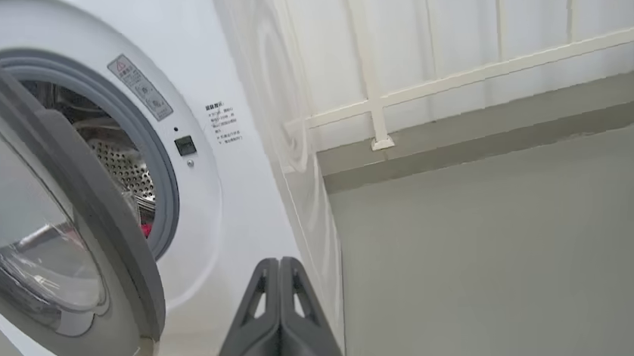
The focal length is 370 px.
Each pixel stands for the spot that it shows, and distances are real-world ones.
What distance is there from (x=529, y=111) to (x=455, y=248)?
2.202ft

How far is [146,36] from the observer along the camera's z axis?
39.5 centimetres

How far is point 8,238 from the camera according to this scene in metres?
0.52

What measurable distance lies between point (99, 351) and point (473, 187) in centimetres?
103.1

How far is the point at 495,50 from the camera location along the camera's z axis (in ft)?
4.39

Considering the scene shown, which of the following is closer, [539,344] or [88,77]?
[88,77]

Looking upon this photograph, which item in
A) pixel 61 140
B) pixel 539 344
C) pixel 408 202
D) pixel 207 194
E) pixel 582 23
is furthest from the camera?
pixel 582 23

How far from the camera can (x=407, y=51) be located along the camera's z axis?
4.456 feet

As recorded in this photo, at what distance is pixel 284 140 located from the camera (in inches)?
21.70

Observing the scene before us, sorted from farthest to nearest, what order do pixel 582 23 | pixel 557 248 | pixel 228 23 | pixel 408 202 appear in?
pixel 582 23
pixel 408 202
pixel 557 248
pixel 228 23

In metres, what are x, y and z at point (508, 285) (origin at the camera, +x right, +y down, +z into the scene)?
(0.369, 0.210, 0.748)

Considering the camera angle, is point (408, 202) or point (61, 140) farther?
point (408, 202)

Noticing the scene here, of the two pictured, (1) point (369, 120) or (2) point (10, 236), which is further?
(1) point (369, 120)

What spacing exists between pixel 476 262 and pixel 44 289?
833 millimetres

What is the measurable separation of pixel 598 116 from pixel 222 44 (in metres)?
1.21

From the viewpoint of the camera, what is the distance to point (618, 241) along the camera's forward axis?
0.78 m

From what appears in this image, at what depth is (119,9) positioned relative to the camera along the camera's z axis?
386 mm

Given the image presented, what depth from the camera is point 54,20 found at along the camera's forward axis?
1.325ft

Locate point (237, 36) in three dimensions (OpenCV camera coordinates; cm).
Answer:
(-8.9, -15.3, 42.7)

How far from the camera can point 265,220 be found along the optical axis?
1.557 feet

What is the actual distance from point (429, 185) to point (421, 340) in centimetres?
62.3

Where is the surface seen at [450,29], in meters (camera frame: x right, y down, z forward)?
(0.415, -0.462, 1.326)

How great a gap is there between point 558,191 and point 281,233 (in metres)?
0.82
